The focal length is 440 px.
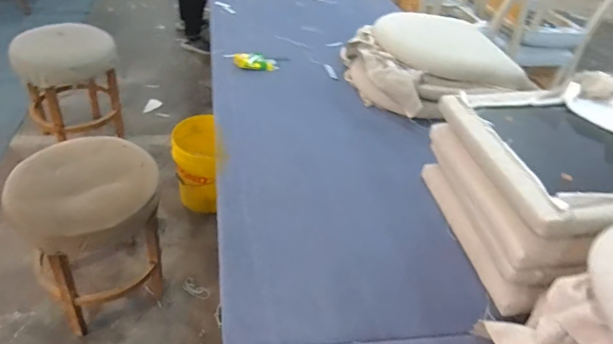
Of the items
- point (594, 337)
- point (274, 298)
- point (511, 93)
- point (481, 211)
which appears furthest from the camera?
point (511, 93)

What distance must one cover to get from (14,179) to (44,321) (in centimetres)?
57.9

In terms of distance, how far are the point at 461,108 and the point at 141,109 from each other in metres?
2.003

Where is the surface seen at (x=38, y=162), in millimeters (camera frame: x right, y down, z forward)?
(-818, -29, 1290)

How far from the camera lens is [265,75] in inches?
64.37

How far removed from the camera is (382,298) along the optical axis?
0.990m

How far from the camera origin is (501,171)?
978mm

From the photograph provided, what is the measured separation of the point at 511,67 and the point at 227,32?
110.4cm

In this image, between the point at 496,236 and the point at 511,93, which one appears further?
the point at 511,93

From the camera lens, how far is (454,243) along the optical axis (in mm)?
1061

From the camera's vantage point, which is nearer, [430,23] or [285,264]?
[285,264]

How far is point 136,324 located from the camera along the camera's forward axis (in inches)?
62.14

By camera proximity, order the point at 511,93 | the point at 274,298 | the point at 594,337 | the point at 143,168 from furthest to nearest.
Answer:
the point at 143,168
the point at 511,93
the point at 274,298
the point at 594,337

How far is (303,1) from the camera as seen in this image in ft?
6.735

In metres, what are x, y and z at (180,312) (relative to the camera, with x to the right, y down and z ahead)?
(-0.484, 0.534, 1.683)

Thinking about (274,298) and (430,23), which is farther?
(430,23)

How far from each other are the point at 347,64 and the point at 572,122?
2.777 feet

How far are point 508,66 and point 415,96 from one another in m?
0.439

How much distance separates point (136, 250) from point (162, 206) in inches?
11.50

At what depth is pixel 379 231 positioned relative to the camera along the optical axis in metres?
1.066

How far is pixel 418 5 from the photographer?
2637 mm

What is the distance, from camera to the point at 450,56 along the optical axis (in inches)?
63.10

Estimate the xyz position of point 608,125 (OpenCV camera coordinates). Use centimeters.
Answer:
(71.2, -11.3, 108.5)
